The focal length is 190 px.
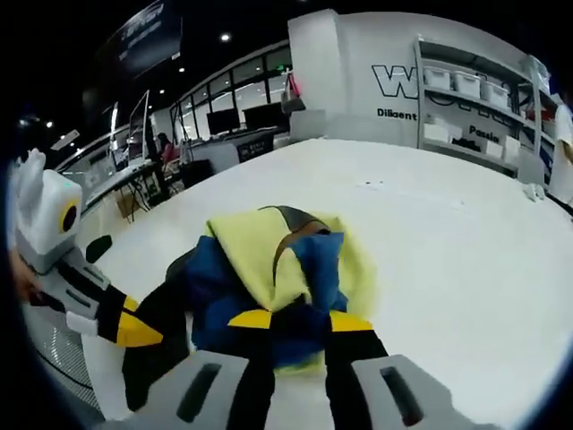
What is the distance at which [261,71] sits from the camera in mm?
2785

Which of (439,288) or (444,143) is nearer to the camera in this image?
(439,288)

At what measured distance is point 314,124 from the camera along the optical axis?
2.046m

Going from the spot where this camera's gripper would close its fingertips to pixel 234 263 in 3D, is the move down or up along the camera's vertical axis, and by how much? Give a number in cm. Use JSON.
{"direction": "up", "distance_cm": 2.8}

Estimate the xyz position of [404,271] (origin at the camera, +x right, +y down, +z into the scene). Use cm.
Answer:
(11.5, 5.1, 17.6)

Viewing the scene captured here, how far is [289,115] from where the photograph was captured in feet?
7.261

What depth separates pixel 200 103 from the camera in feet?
12.837

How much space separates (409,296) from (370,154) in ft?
1.885

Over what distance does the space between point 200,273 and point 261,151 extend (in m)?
2.272

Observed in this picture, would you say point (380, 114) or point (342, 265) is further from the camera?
point (380, 114)

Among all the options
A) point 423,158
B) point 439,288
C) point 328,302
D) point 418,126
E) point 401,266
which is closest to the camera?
point 328,302

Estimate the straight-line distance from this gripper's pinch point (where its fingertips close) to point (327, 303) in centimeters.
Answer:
3.0

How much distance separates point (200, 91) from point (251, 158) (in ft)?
12.575

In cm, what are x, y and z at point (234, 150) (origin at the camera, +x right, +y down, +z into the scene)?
(-69.3, -81.1, 189.5)

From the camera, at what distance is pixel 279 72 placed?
2668mm

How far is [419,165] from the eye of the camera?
48.8 centimetres

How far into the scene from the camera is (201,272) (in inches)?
4.64

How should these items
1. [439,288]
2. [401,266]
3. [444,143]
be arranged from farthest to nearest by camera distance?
[444,143]
[401,266]
[439,288]

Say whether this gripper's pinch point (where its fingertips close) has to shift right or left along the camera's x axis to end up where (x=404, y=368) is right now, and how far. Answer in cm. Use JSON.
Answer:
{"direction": "right", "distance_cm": 2.9}

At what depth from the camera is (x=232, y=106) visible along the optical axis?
3547 millimetres

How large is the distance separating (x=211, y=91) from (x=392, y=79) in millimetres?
4178

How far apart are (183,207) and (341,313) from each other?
0.423 meters

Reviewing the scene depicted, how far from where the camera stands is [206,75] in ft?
10.288

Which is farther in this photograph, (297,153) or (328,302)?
(297,153)

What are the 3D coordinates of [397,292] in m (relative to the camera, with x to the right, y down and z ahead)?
(0.098, 0.066, 0.156)

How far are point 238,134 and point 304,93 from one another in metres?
1.057

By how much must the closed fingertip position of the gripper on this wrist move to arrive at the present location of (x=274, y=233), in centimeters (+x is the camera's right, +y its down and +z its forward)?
(-3.0, -4.8, 2.8)
